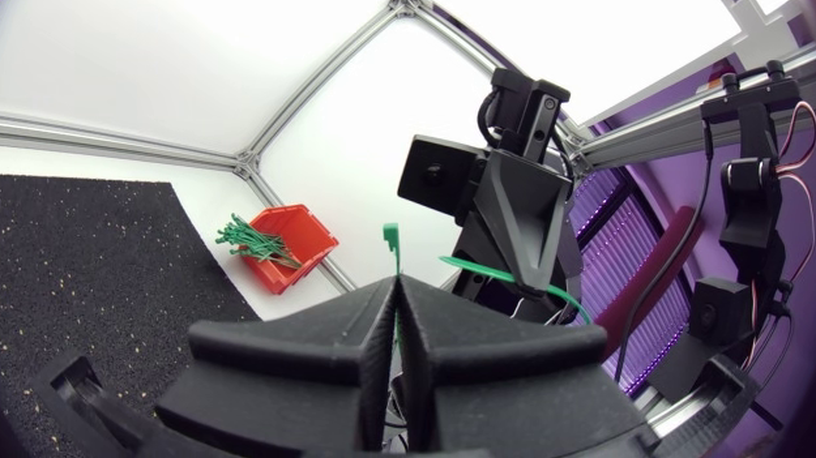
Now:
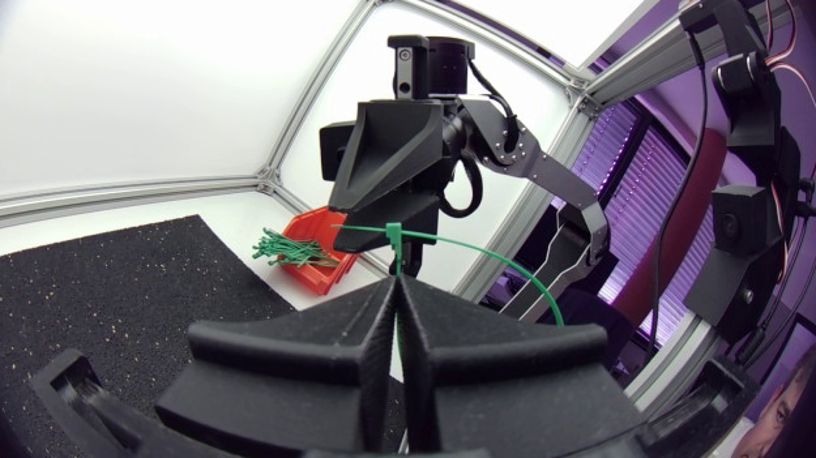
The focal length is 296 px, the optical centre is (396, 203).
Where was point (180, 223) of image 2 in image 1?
[150, 188]
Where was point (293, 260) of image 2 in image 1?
[255, 253]
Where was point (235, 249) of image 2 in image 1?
[199, 228]
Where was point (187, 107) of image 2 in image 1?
[186, 70]
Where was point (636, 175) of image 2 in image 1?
[606, 238]
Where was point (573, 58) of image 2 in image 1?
[577, 116]
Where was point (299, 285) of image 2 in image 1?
[256, 279]
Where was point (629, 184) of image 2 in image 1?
[598, 245]
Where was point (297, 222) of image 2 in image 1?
[267, 215]
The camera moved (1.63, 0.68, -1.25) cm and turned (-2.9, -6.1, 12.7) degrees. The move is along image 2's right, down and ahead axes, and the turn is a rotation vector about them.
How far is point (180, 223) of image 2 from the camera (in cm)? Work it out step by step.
In image 1: (150, 188)
Lens distortion: too large to triangulate
Depth ~ 49.7 cm
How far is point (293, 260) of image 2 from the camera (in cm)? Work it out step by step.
In image 1: (255, 253)
Lens distortion: too large to triangulate
Depth ~ 51.9 cm
